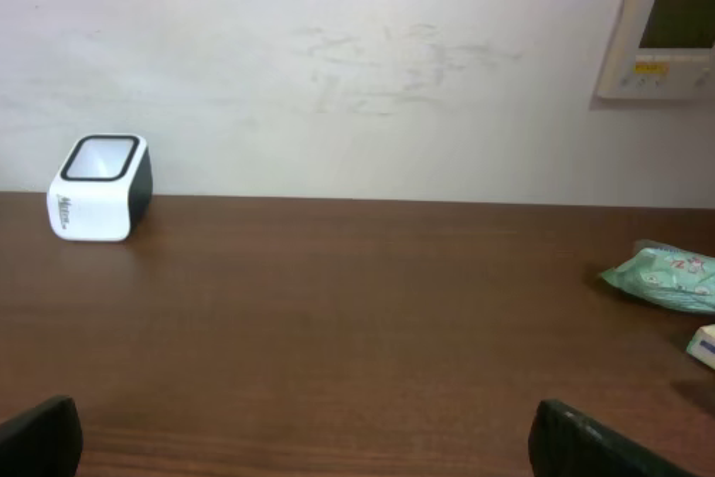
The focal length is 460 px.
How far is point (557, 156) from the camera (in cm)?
59.0
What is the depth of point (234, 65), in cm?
55.4
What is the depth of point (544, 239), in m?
0.536
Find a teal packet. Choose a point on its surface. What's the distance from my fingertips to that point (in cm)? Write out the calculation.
Where the fingertips would meet: pixel (302, 421), depth ~ 9.5 cm
Teal packet: pixel (690, 282), depth ~ 38.6 cm
Forward = object depth - fingertip depth = 38.6 - 9.5 = 29.1 cm
Right of the fingertips ~ 32.9 cm
Down from the fingertips ~ -1.0 cm
Distance = sqrt(forward**2 + right**2 + down**2) = sqrt(29.1**2 + 32.9**2 + (-1.0)**2) = 43.9 cm
